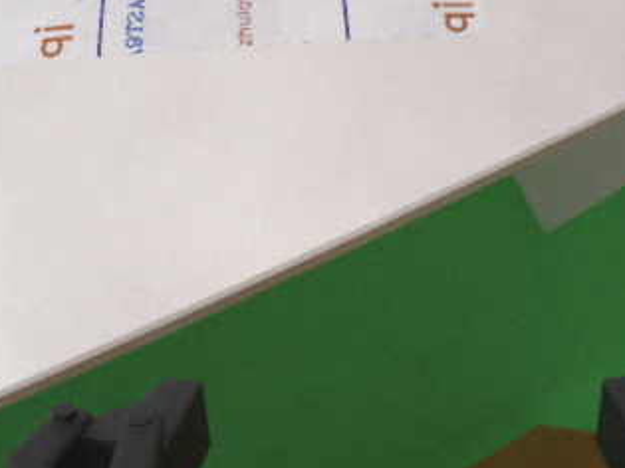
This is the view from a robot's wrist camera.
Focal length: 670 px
depth to the point at (x=405, y=56): 244 millimeters
depth to the point at (x=203, y=12): 244 millimeters
depth to the point at (x=322, y=50): 243 millimeters
depth to the point at (x=606, y=40): 250 millimeters
depth to the point at (x=441, y=336): 1137 millimeters
depth to the point at (x=314, y=282): 1150 millimeters
the point at (x=193, y=387) observed depth: 128 millimeters
the point at (x=193, y=387) to the point at (x=606, y=40) straight line: 219 millimeters
